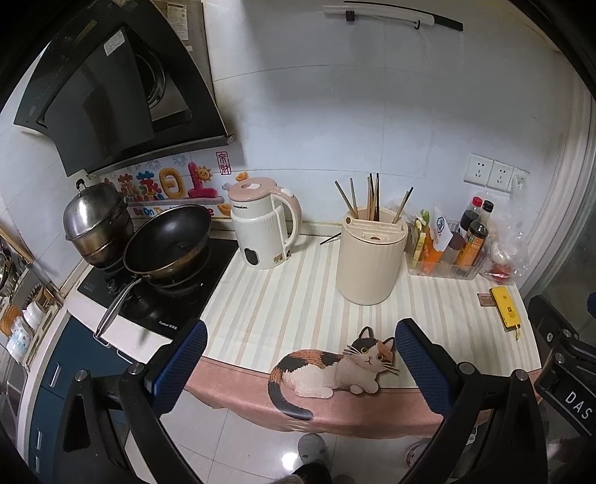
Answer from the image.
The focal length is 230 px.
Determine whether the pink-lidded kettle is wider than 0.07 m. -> Yes.
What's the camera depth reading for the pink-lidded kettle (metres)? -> About 0.550 m.
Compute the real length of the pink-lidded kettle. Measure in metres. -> About 0.252 m.
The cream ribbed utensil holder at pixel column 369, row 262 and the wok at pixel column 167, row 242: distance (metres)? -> About 0.623 m.
